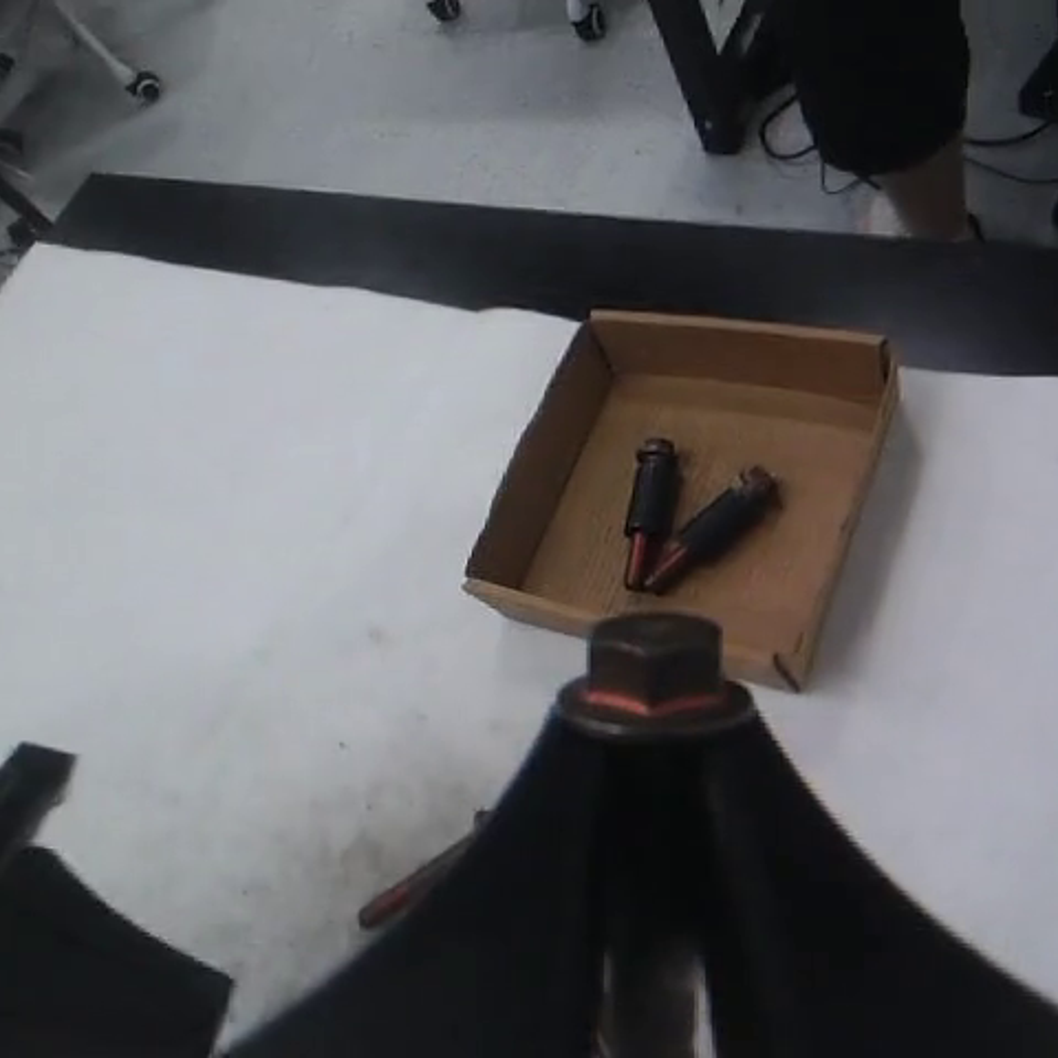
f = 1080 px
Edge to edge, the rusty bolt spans 1.3 cm.
